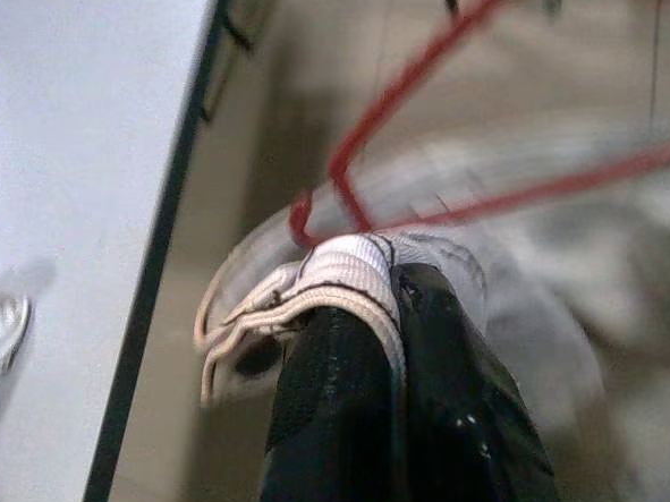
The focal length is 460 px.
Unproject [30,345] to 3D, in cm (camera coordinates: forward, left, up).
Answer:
(28.8, 19.0, -5.9)

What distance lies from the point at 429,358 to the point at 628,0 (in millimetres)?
1055

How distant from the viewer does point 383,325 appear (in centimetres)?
6.7

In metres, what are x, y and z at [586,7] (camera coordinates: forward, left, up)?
(0.852, -0.477, 0.463)

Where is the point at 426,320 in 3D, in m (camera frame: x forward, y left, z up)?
(0.067, -0.013, -0.010)

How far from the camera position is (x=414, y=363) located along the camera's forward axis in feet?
0.21

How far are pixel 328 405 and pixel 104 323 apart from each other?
243 mm

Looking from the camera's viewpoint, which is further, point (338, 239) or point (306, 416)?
point (338, 239)

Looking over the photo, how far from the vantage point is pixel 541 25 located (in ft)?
2.85

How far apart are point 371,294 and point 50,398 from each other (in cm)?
28.1

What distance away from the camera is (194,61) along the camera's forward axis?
30.2cm

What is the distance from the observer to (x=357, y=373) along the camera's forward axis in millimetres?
60

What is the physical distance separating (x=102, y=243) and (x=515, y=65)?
2.769ft

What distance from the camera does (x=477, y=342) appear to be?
65mm

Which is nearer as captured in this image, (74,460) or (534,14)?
(74,460)

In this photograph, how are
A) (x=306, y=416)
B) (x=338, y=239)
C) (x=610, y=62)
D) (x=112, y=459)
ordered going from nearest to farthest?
(x=306, y=416), (x=338, y=239), (x=112, y=459), (x=610, y=62)

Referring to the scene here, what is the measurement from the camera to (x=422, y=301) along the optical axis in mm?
70

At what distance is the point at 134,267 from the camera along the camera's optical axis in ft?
0.86

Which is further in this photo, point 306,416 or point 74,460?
point 74,460

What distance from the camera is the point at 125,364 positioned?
25.6cm

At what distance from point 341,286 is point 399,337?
0.01 m

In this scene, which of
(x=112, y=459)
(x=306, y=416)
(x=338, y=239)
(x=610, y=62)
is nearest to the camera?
(x=306, y=416)

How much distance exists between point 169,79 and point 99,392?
0.620 feet
